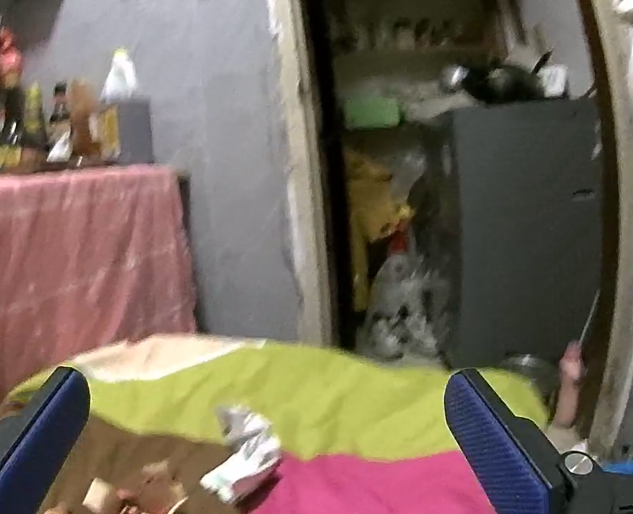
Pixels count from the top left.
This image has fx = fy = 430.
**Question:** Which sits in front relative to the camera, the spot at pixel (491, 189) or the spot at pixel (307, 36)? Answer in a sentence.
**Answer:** Of the spot at pixel (307, 36) and the spot at pixel (491, 189), the one nearer the lens is the spot at pixel (307, 36).

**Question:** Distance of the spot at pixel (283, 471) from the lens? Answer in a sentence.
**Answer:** The range from the camera to the spot at pixel (283, 471) is 10.9 inches.

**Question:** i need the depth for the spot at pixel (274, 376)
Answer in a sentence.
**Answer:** The spot at pixel (274, 376) sits 16.8 inches from the camera.

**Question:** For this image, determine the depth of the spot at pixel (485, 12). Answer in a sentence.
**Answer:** The spot at pixel (485, 12) has a depth from the camera of 67.4 inches.

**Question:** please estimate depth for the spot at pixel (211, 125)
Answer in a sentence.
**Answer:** The spot at pixel (211, 125) lies at roughly 31.6 inches from the camera.

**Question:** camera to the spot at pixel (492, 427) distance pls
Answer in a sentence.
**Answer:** The camera depth at the spot at pixel (492, 427) is 3.4 inches.

